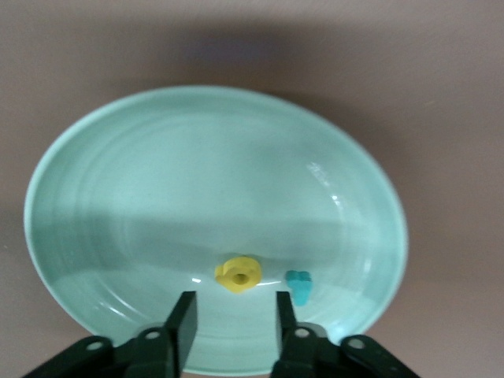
Find which of the teal letter and the green plate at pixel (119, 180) is closer to the robot's fingertips.
The teal letter.
